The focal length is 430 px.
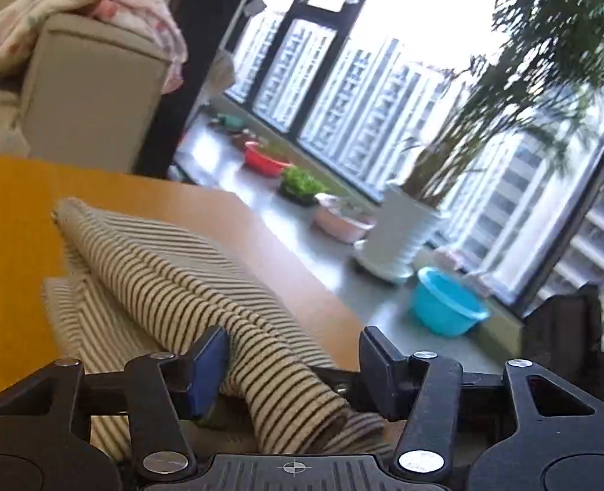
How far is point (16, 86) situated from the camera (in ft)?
2.267

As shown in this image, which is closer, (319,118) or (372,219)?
(372,219)

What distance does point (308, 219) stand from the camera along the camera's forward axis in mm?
2333

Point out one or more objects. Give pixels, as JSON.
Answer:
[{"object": "windows", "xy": [408, 80]}, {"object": "striped garment", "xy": [176, 278]}]

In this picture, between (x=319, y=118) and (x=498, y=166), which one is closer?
(x=498, y=166)

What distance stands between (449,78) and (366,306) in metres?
1.325

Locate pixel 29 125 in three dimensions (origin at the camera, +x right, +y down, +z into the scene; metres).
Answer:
(-0.454, -0.198, 0.601)

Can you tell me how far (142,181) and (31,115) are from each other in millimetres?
313

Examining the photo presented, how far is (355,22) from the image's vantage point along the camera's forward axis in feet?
8.829

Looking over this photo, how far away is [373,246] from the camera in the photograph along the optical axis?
6.652 ft

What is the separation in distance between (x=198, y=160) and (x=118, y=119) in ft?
5.872

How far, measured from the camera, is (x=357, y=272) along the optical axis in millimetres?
2032

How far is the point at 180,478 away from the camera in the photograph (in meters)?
0.059

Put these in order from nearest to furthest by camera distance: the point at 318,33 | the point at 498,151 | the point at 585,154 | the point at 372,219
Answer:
1. the point at 585,154
2. the point at 498,151
3. the point at 372,219
4. the point at 318,33

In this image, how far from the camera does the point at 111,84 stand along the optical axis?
650mm

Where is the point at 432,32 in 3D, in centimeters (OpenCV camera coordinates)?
(78.5, -125.6, 228.0)

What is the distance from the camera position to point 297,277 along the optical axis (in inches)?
18.33

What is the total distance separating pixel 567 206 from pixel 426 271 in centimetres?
76.6
